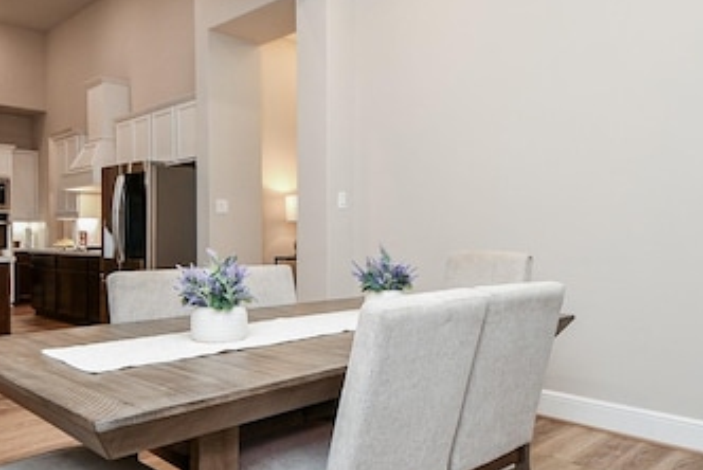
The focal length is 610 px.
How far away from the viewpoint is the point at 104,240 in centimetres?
579

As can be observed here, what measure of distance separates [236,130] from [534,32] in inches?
110

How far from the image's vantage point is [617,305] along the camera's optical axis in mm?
3277

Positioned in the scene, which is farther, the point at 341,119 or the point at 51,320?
the point at 51,320

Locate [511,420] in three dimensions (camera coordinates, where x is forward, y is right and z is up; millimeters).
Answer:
(1848, 467, -551)

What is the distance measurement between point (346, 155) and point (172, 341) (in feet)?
9.23

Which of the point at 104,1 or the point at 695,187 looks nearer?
the point at 695,187

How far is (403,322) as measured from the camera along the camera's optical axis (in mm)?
1299

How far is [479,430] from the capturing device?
1722mm

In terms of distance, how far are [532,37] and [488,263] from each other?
1.50 metres

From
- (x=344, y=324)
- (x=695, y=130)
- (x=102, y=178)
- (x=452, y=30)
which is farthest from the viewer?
(x=102, y=178)

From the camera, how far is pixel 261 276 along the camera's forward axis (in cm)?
271

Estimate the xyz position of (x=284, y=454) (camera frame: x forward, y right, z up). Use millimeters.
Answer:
(1616, -184, -587)

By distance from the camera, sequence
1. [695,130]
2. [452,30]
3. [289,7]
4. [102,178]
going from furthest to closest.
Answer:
[102,178] > [289,7] > [452,30] > [695,130]

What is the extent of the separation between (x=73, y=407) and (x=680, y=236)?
114 inches

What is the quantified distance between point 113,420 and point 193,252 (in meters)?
4.84

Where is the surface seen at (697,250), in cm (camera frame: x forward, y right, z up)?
(302, 163, -8)

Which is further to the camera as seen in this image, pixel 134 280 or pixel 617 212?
pixel 617 212

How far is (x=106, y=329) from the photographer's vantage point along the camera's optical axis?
1963 mm

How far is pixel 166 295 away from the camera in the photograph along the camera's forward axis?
2.31m

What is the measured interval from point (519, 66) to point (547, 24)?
260 millimetres

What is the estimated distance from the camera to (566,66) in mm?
3403

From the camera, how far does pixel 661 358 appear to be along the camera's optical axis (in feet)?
10.3
